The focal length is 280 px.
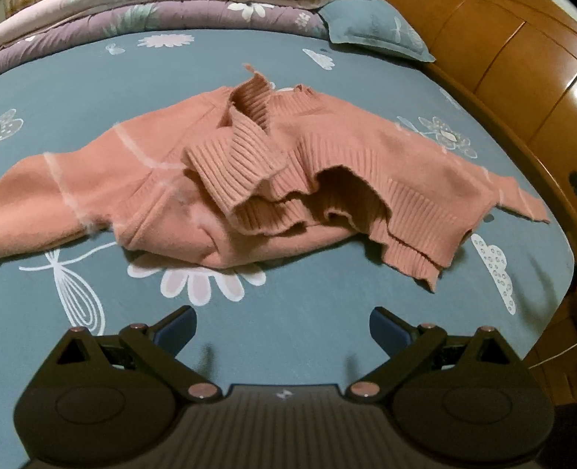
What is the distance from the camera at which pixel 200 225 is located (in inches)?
8.28

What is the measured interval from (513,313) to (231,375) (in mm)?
378

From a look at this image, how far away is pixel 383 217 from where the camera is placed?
25.1 centimetres

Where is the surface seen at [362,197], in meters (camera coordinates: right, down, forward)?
(0.068, -0.034, 0.245)

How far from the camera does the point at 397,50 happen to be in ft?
2.457

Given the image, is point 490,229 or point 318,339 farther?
point 490,229

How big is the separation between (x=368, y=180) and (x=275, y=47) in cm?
58.1

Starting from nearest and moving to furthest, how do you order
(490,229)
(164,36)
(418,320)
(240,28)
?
(418,320) → (490,229) → (164,36) → (240,28)

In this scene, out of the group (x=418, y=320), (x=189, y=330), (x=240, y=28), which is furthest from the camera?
(x=240, y=28)

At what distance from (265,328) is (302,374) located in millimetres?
46

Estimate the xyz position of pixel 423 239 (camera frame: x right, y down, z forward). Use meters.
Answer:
(0.138, 0.004, 0.260)

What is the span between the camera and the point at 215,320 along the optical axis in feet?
0.645

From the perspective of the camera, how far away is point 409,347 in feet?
0.248

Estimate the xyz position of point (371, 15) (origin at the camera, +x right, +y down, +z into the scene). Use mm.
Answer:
(274, -724, 666)

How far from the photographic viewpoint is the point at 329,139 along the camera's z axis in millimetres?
233

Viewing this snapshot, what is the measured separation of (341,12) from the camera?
0.676 metres

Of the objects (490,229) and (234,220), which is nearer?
(234,220)

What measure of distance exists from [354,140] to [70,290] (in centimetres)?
28.7

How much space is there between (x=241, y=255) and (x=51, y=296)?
0.574 ft

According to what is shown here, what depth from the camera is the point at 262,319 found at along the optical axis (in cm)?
20.6

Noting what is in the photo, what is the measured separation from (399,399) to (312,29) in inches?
38.52

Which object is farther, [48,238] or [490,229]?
[490,229]

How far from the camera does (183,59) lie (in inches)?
17.94
